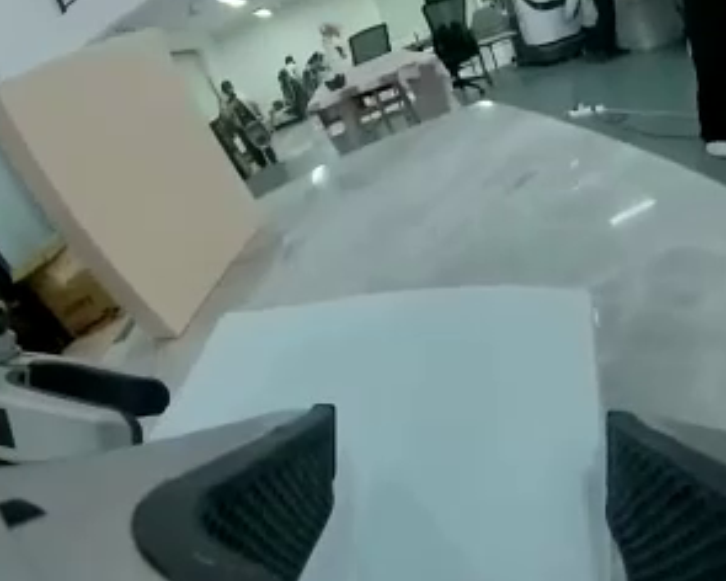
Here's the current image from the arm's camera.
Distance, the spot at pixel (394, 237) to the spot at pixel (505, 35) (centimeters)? 407.5 centimeters
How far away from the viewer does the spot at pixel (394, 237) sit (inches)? 15.0 inches
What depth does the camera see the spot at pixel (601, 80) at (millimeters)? 2247 millimeters
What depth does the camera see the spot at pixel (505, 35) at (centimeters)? 316.1 centimeters
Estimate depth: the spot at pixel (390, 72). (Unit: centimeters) 139.4 centimeters
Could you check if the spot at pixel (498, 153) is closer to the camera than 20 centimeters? nope
